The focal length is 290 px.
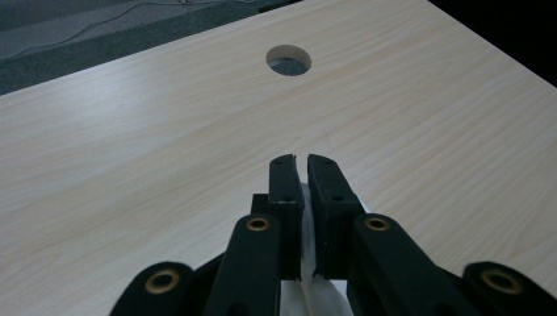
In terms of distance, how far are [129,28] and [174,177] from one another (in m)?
1.42

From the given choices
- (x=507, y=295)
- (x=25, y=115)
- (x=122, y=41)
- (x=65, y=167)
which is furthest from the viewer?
(x=122, y=41)

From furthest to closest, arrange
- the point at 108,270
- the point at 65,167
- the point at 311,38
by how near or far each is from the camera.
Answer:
the point at 311,38, the point at 65,167, the point at 108,270

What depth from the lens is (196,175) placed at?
0.23 m

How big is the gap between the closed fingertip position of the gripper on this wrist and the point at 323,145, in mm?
148

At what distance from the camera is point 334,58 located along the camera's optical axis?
31.9cm

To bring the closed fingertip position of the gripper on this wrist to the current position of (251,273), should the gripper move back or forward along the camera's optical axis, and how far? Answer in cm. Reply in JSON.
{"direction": "back", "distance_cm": 5.7}

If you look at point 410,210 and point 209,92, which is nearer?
point 410,210

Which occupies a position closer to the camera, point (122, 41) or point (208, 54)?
point (208, 54)

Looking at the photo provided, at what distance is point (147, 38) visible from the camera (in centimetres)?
132.0

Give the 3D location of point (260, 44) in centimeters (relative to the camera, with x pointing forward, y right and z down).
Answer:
(31.9, -1.8, -12.7)

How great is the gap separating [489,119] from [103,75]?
15.48 inches

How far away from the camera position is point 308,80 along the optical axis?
11.68 inches

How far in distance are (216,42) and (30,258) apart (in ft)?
0.82

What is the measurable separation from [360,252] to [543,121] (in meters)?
0.36

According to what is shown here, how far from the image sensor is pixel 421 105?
0.29 metres

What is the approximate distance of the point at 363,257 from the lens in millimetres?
64

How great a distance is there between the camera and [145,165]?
23.0 cm

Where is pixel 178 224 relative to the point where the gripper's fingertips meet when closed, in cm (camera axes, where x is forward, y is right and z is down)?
(9.6, -8.3, 4.2)

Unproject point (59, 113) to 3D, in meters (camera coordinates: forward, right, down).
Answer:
(0.247, -0.190, -0.038)

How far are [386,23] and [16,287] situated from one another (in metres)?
0.44

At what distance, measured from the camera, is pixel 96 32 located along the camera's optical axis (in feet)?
4.29

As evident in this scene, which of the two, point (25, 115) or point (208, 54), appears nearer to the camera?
point (25, 115)

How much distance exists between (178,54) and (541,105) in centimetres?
40.1

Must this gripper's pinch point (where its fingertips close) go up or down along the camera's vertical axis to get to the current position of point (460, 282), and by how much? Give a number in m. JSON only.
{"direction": "down", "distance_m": 0.019}

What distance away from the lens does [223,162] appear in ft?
0.78

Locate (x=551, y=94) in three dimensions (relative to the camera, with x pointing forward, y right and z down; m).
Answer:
(0.324, 0.315, -0.073)
